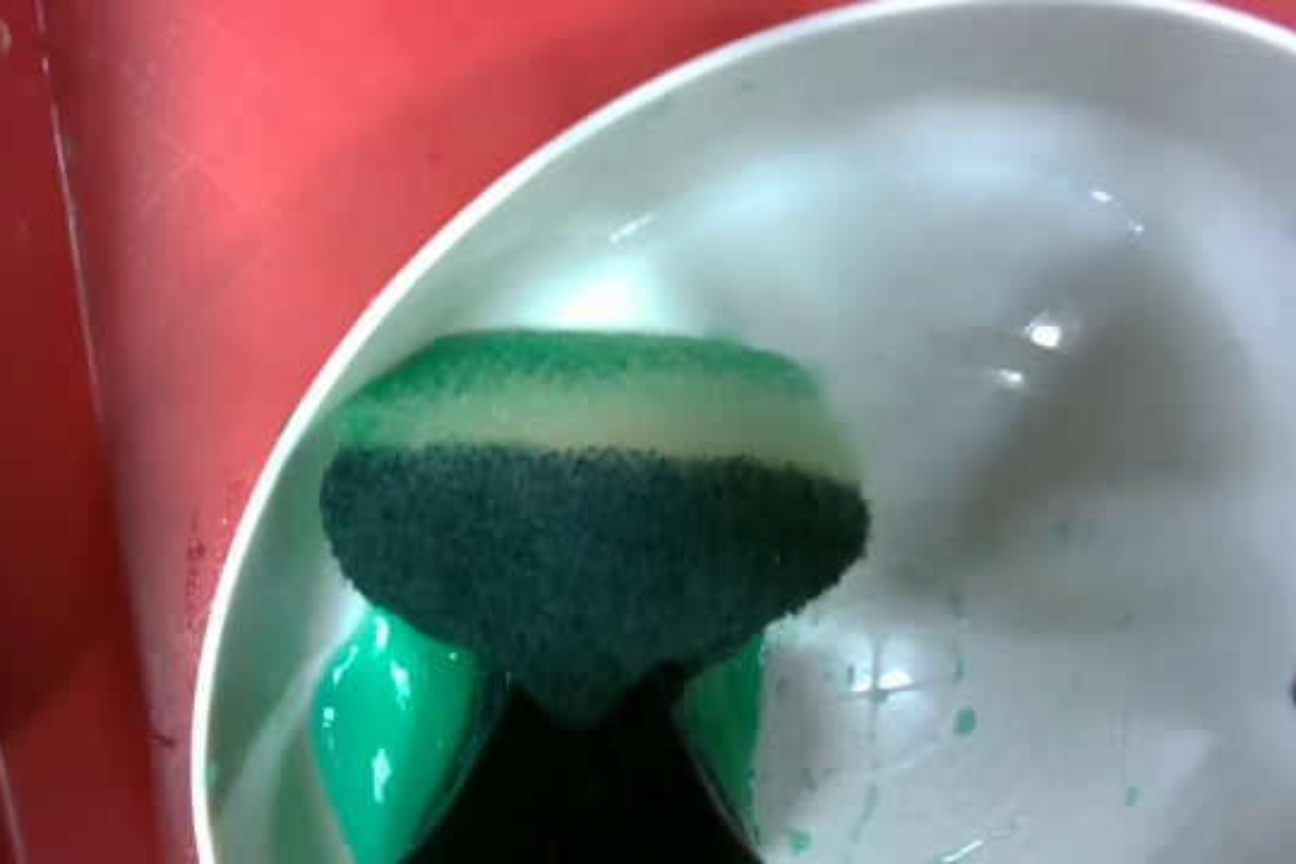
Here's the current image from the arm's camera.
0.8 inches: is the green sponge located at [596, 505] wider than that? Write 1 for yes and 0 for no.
1
